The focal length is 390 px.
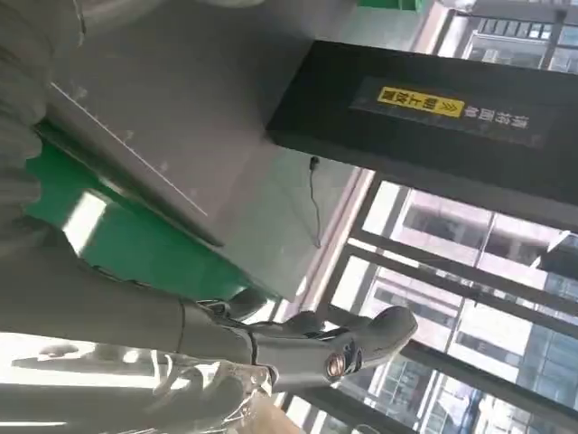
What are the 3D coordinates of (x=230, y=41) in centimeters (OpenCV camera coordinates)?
(-5.9, -18.0, 40.3)

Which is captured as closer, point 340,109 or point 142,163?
point 142,163

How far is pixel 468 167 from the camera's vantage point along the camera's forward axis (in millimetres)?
396

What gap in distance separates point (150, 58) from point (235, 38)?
0.378ft

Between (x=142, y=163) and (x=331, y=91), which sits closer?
(x=142, y=163)

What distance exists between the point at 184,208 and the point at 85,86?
16.4 cm

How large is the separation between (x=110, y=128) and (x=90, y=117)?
0.061 ft

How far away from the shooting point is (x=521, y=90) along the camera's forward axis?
40.9cm

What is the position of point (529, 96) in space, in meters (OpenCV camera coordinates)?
(0.257, -0.129, 0.403)

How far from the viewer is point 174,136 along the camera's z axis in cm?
37.7

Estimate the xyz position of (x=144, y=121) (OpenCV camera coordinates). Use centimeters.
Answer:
(-12.3, -8.1, 34.0)

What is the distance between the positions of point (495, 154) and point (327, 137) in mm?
188

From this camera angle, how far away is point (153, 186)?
1.227 ft

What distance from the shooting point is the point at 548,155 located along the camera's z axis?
0.373 m

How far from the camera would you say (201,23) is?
0.362 meters

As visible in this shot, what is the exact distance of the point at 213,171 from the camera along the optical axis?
17.59 inches

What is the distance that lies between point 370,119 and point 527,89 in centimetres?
17.0

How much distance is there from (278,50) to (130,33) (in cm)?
22.2

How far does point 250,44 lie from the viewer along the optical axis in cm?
43.5

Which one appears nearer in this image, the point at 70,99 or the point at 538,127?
the point at 70,99

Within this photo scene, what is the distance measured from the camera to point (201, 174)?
0.429 metres
